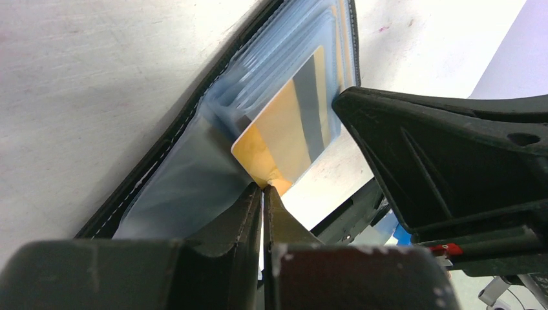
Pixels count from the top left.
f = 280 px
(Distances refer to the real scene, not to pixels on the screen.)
Operator: If I drew a straight line from the spot at pixel (26, 126) to the spot at pixel (424, 22), how long would it be?
Robot: Around 259 mm.
Operator: Which one's further back, the spot at pixel (26, 126) or the spot at pixel (208, 150)?
Robot: The spot at pixel (208, 150).
Operator: i need the depth for the spot at pixel (214, 151)
Robot: Around 118 mm.
